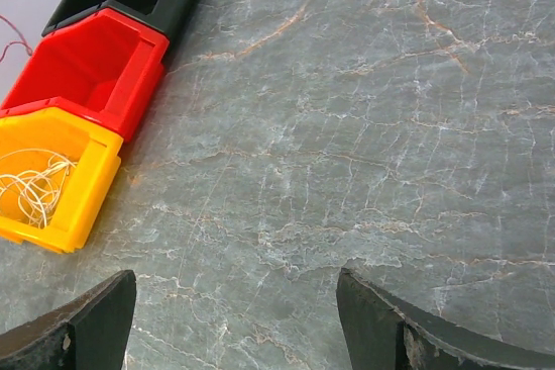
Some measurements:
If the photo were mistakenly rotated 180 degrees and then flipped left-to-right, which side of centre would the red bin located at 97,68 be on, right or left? left
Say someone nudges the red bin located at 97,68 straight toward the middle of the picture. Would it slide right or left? right
